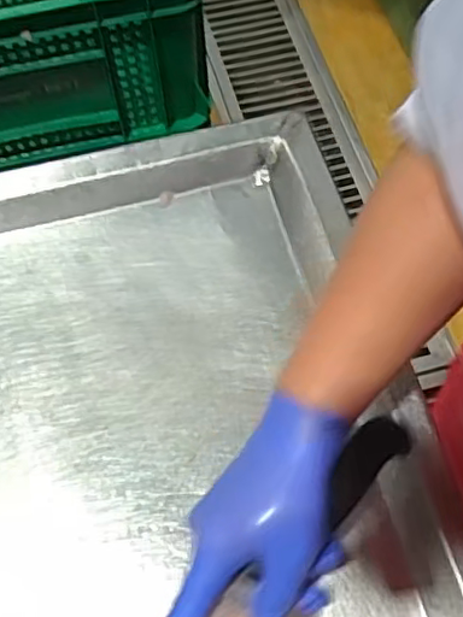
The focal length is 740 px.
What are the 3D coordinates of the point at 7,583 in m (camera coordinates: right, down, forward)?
(-0.154, 0.190, 0.509)

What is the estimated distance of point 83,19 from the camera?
0.923 metres

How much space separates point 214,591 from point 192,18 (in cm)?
79.0

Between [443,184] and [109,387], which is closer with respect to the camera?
[443,184]

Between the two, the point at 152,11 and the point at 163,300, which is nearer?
the point at 163,300

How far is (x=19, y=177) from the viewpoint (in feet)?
2.037

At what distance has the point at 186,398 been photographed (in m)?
0.561

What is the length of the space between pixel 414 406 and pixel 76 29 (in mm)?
670

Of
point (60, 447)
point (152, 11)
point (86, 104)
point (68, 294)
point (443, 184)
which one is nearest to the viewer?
point (443, 184)

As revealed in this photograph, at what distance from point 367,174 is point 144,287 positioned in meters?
1.286

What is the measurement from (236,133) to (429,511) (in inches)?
13.80

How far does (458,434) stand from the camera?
1.599 ft

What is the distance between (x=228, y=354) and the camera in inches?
22.72

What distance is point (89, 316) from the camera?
1.950ft

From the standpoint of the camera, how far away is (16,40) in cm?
92.5

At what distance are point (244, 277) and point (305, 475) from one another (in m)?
0.237

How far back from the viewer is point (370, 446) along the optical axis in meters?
0.459

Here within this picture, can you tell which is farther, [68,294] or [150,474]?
[68,294]

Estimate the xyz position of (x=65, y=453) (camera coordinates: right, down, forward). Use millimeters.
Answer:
(-122, 108, 547)

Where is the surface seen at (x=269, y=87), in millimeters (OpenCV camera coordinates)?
(102, -580, 1942)

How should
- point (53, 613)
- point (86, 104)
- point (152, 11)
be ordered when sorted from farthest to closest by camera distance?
point (86, 104) > point (152, 11) > point (53, 613)

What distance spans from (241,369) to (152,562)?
0.156m

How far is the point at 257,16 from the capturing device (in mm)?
2041
